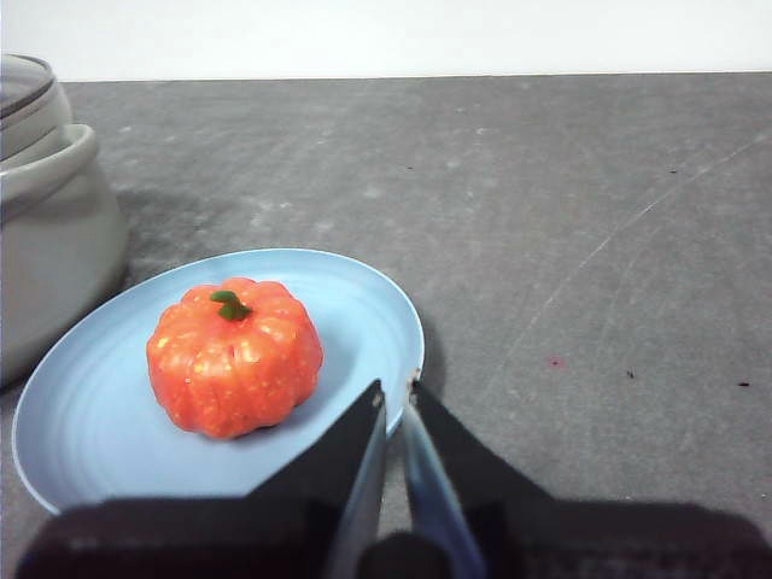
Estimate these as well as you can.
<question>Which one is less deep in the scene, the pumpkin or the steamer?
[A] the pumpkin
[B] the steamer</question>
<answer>[A] the pumpkin</answer>
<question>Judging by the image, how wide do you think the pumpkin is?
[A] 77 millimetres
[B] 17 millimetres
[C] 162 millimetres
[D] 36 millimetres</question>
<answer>[A] 77 millimetres</answer>
